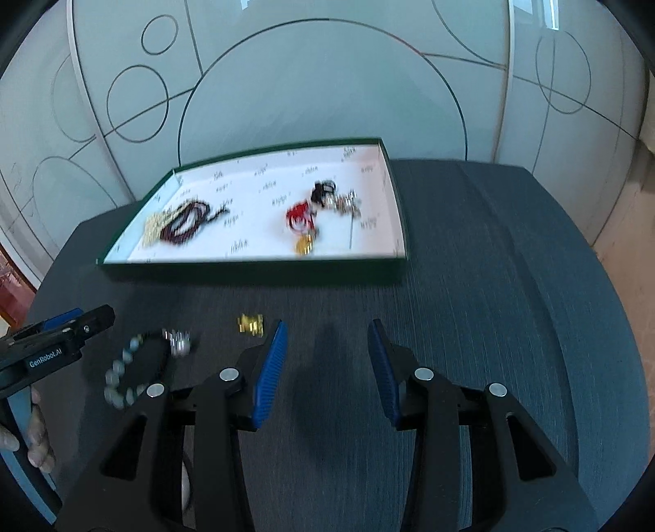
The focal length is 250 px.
How far would I have to move to get from the dark round table located at column 491, row 327 to the gold charm located at column 304, row 245 in a straight line? No need to be exact.
6 inches.
what's the real distance the shallow green box located at column 254, row 268 to the spot at column 159, row 244
No need to be exact.
7 inches.
Give me the depth of the dark round table located at column 491, row 327. No need to be exact.
6 inches.
camera to the spot at column 222, row 361 distance pls
No need to be exact.
6 inches.
is the spot at column 466, row 176 behind the gold charm located at column 304, row 245 depth-wise
Yes.
Does the shallow green box located at column 254, row 268 sit beyond the 10 inches mark from the camera?
No.
